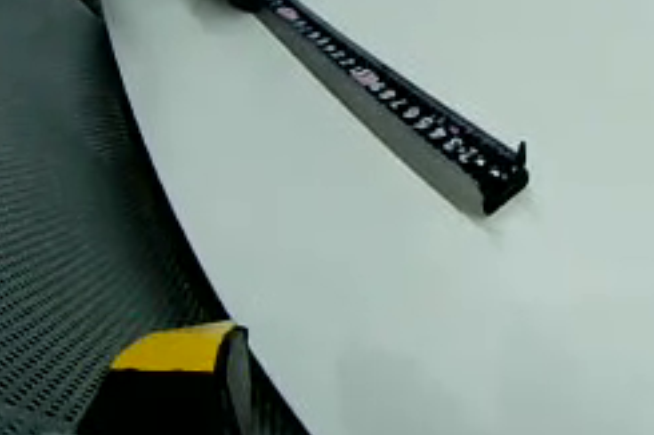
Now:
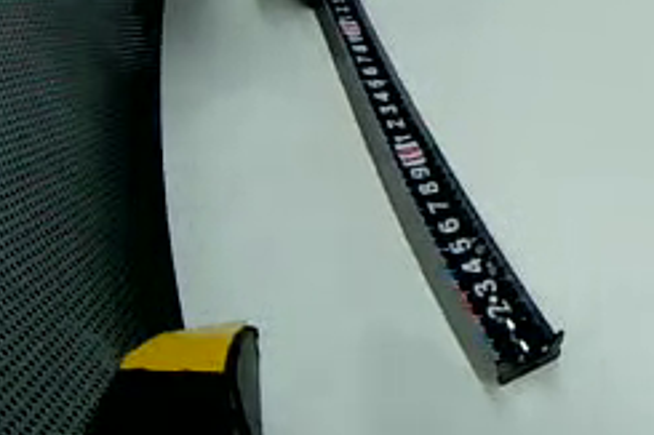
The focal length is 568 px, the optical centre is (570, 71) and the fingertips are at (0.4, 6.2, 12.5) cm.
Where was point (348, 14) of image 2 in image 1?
[283, 5]
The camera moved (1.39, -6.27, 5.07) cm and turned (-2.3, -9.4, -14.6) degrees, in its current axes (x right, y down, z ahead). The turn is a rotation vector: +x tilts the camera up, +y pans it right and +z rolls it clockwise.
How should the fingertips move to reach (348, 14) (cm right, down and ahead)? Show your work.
In image 1: (283, 5)
Lens distortion: too large to triangulate
Estimated depth: about 30.2 cm
Right of the camera: about -12.5 cm
Down from the camera: about -3.2 cm
From the fingertips = (right, down, depth) - fingertips = (-12.5, -3.2, 30.2) - (0.4, 6.2, 12.5) = (-12.9, -9.4, 17.7) cm
Between the fingers? no
